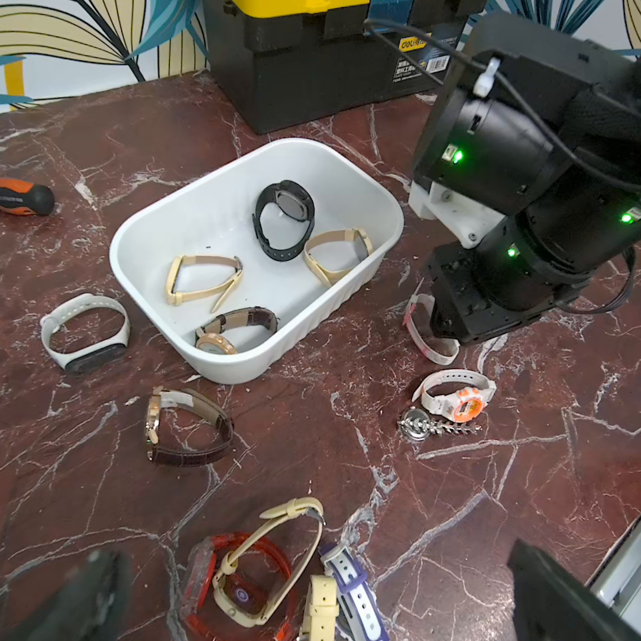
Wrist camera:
### Would you say the brown-strapped watch seen at 186,398 sits to the right of the claw?
(1) Yes
(2) No
2

### Hey, is the white storage box seen at 198,220 off to the right of your fingertips?
(1) Yes
(2) No
2

### For reaching the white-and-orange watch seen at 458,405, does the white storage box seen at 198,220 go up or down in the picture?
(1) up
(2) down
2

### right or left: where does the white-and-orange watch seen at 458,405 have to go to get to the white storage box seen at 198,220?
(1) left
(2) right
1

### In the image, is the white storage box seen at 198,220 down or up with respect to the brown-strapped watch seen at 186,398?
(1) down
(2) up
2

